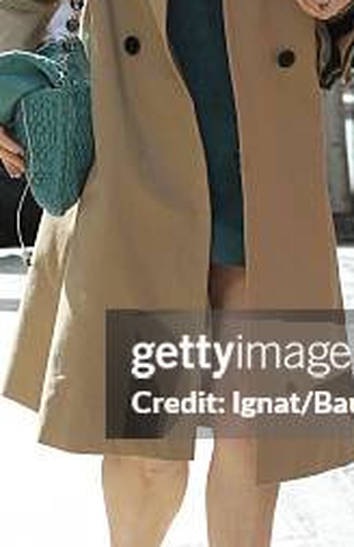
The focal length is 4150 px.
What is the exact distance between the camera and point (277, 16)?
22.5 feet

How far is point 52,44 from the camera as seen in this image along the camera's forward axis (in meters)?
7.02

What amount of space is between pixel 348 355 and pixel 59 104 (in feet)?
2.27

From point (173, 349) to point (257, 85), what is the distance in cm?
46

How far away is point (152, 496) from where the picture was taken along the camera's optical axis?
7037 mm

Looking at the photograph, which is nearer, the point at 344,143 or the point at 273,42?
the point at 273,42

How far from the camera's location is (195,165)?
269 inches

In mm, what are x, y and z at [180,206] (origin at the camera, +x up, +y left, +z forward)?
(110, -5, 6849)

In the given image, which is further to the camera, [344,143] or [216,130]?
[344,143]

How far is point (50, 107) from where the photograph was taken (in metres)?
6.83

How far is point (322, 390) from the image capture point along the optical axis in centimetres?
706

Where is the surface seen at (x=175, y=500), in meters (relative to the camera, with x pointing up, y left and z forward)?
(-0.39, 0.00, 7.09)

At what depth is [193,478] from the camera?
994 cm

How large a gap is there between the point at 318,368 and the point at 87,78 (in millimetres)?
620

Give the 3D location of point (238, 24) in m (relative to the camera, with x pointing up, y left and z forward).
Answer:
(0.41, -0.10, 6.79)

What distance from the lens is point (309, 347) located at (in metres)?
6.99

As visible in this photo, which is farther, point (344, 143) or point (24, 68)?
point (344, 143)

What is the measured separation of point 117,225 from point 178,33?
0.33 metres

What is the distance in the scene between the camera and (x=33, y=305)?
712 centimetres

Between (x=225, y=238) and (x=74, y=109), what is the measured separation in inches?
13.5

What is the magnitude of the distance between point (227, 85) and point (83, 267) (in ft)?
1.28
